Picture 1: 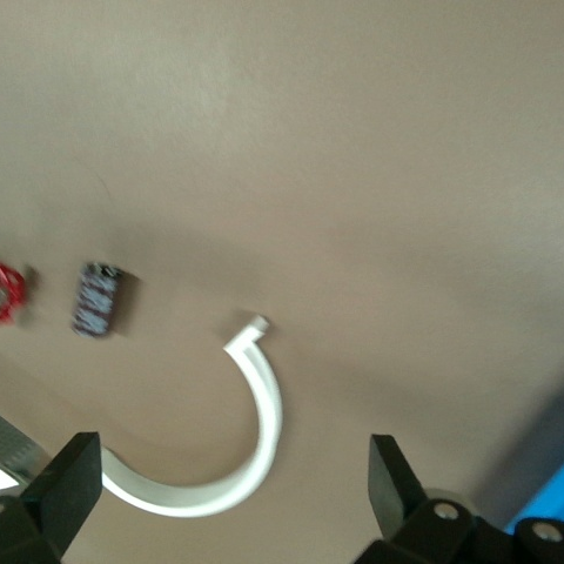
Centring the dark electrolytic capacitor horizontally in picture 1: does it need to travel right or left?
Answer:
Right.
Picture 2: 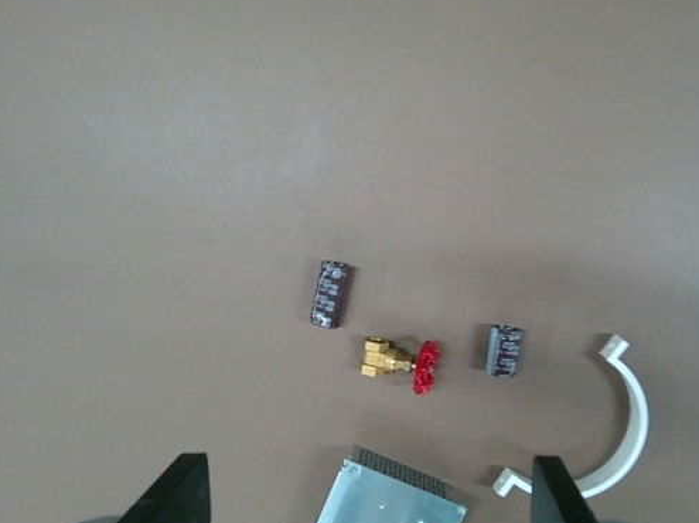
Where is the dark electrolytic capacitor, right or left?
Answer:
Right.
